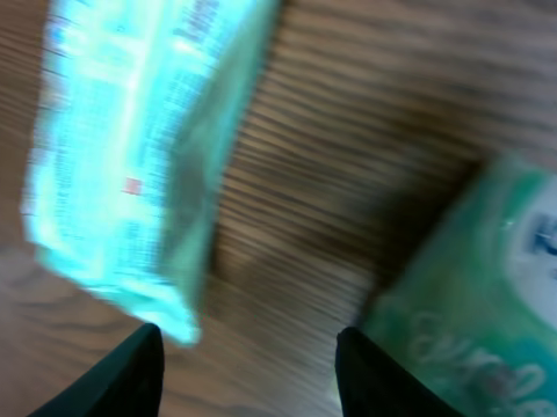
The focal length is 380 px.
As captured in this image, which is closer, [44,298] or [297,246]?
[297,246]

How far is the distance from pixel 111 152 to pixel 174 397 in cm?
11.1

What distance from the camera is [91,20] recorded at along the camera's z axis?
120 millimetres

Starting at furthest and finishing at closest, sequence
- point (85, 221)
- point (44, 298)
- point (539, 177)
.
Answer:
point (44, 298) > point (85, 221) > point (539, 177)

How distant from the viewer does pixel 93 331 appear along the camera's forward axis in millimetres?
180

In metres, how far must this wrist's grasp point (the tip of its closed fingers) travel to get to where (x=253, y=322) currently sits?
0.046

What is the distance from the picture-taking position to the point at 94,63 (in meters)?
0.120

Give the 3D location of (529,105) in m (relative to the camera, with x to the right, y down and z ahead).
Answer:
(0.063, -0.026, 0.098)

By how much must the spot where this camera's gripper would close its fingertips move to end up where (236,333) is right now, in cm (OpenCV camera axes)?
(-1.0, 1.4, 5.0)

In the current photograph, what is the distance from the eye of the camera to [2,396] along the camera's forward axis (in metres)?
0.225

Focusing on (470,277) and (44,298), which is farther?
(44,298)

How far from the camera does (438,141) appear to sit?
10.8cm

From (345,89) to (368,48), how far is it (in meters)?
0.013

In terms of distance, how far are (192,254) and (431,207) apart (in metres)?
0.076

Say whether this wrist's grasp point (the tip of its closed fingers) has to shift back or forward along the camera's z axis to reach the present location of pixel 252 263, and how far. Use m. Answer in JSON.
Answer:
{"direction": "forward", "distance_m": 0.043}

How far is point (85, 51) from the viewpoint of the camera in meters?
0.121

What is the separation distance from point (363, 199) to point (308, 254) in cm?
2.6

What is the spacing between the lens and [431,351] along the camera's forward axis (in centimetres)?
9.0

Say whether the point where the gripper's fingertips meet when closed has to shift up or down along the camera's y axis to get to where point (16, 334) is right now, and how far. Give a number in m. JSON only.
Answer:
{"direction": "down", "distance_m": 0.040}

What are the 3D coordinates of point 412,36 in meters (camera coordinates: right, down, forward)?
(0.037, -0.048, 0.107)

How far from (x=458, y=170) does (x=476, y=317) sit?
41 millimetres

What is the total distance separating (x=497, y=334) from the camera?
8.2cm

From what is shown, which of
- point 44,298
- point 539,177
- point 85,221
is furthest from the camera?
point 44,298

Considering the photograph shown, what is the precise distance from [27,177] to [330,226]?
16.2 centimetres

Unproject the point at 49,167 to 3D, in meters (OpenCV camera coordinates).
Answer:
(-0.080, -0.014, 0.126)

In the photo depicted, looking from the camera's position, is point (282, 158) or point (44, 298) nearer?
point (282, 158)

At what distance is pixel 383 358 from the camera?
7.5 cm
